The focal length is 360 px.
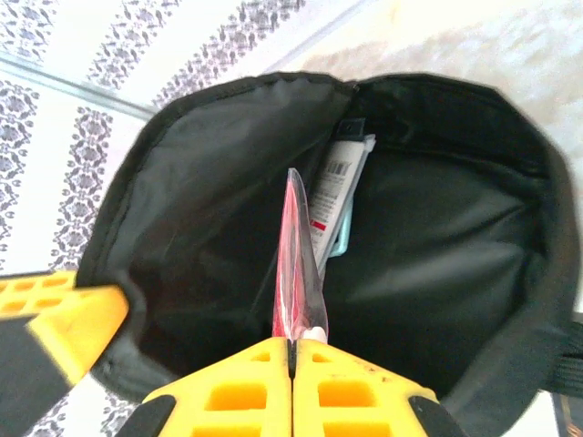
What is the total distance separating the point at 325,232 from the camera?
1.189 ft

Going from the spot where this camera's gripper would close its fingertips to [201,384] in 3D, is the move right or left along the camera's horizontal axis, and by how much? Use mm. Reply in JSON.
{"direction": "left", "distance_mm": 18}

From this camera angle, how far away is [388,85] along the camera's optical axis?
11.14 inches

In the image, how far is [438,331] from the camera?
304mm

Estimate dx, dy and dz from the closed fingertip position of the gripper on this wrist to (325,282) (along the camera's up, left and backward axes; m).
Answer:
(-0.031, -0.037, -0.300)

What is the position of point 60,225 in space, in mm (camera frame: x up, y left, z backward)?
(-6, 452, -694)

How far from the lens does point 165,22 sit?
22.03 inches

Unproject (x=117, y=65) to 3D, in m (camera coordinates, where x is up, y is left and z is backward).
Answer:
(0.297, 0.327, -0.669)

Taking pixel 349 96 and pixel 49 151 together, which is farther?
pixel 49 151

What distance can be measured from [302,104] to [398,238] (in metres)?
0.160

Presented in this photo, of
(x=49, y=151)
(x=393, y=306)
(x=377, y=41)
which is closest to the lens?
(x=393, y=306)

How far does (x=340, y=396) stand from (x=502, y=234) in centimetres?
26.1

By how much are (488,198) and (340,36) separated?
0.331 metres

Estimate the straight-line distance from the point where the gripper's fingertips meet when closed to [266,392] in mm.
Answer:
27

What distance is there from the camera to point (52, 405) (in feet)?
0.479

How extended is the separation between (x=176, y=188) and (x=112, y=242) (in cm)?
4.7

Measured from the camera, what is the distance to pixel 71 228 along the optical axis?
2.311ft

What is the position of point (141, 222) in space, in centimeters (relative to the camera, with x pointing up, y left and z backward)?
(0.0, 7.8, -18.7)

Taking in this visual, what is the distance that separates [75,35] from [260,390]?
2.387 ft

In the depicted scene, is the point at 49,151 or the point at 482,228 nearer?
the point at 482,228

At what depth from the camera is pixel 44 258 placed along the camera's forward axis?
670mm

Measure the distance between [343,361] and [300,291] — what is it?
0.128 ft

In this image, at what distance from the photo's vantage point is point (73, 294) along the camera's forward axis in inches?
6.22

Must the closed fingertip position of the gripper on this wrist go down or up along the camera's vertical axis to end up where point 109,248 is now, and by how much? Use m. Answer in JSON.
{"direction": "up", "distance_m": 0.022}

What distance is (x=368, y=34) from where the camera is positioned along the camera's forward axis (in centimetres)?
45.7

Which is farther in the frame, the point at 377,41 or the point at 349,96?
the point at 377,41

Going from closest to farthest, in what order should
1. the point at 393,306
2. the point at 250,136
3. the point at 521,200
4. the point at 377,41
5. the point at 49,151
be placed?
the point at 250,136 → the point at 521,200 → the point at 393,306 → the point at 377,41 → the point at 49,151
